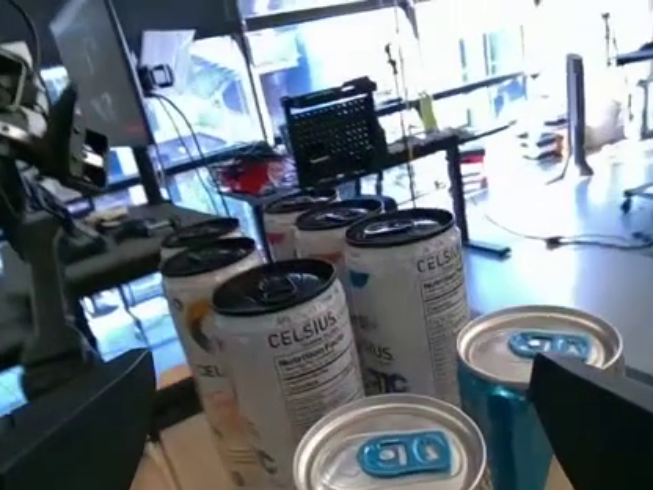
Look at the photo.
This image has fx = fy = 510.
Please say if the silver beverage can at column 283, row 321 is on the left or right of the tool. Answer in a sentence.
Horizontally, the silver beverage can at column 283, row 321 is offset from the gripper to the left.

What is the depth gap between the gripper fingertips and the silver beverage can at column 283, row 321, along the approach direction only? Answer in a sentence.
For the fingertips to be even with the silver beverage can at column 283, row 321, the arm must advance 7.8 centimeters.

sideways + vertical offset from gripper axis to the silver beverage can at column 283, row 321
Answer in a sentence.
To center the silver beverage can at column 283, row 321 on the tool axis, the gripper moves 2.0 centimeters to the left and 2.4 centimeters down.

